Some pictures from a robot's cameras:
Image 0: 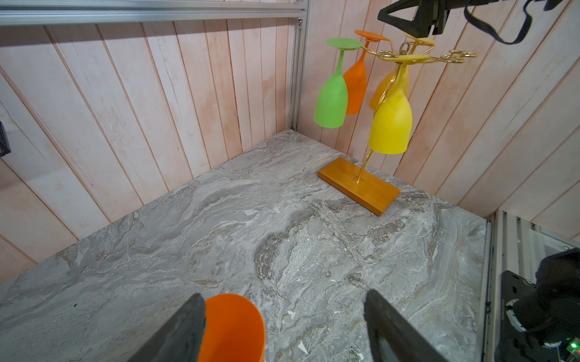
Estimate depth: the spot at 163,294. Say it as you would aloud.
thirty-eight centimetres
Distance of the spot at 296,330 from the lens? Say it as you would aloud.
thirty-five centimetres
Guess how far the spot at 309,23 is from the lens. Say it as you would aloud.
sixty-nine centimetres
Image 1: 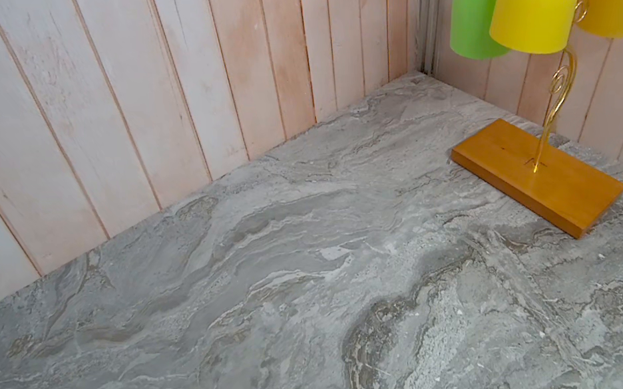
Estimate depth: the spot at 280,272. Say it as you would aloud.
fifty-three centimetres
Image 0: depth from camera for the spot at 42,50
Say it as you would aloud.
thirty-three centimetres
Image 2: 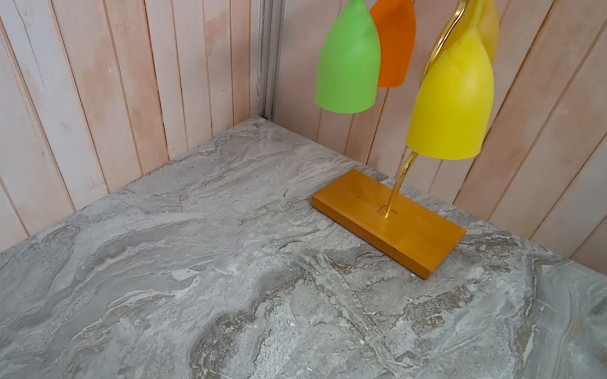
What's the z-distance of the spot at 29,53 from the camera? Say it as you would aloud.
forty-five centimetres
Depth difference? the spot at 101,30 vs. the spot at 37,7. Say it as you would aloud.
eight centimetres
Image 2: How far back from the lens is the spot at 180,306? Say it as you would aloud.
forty-four centimetres
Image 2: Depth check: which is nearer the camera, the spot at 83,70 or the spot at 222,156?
the spot at 83,70
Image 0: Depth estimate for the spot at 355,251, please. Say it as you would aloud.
forty-six centimetres
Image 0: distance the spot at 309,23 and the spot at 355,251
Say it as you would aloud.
seventy centimetres
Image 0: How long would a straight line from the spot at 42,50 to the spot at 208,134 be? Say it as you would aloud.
thirty-four centimetres
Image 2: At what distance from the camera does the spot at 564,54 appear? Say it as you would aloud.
sixty centimetres
